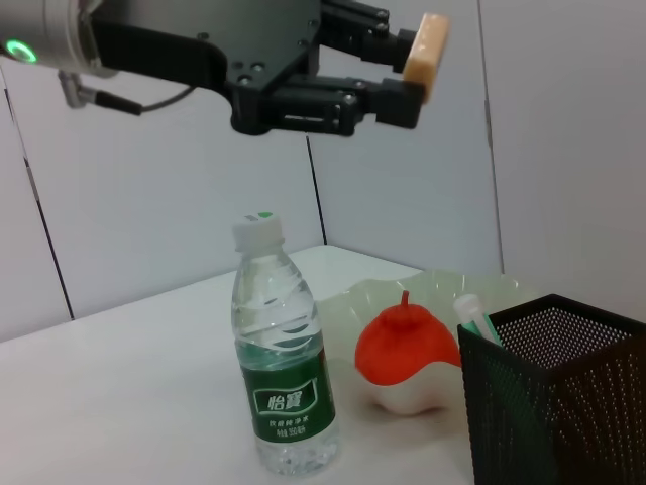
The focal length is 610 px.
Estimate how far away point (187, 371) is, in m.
0.62
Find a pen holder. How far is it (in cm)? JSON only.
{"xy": [557, 396], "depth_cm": 29.1}
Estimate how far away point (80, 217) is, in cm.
83.4
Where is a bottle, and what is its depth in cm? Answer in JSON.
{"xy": [277, 328], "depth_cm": 39.5}
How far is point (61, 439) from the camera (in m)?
0.53
